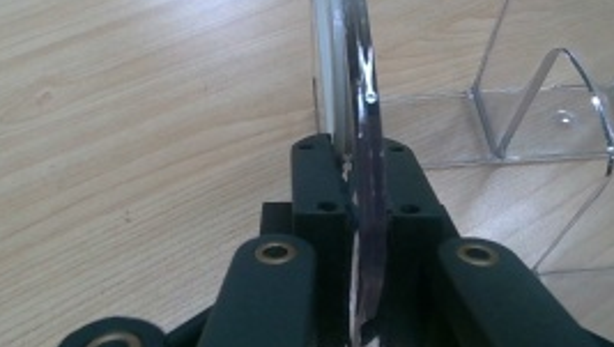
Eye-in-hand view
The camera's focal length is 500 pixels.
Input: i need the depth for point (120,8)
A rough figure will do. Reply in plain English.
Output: Around 296 millimeters.
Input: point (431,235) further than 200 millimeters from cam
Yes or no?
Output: no
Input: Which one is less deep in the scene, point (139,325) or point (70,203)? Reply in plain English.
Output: The closer one is point (139,325).
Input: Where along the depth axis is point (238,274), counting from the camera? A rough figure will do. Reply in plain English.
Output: Its depth is about 73 millimeters.
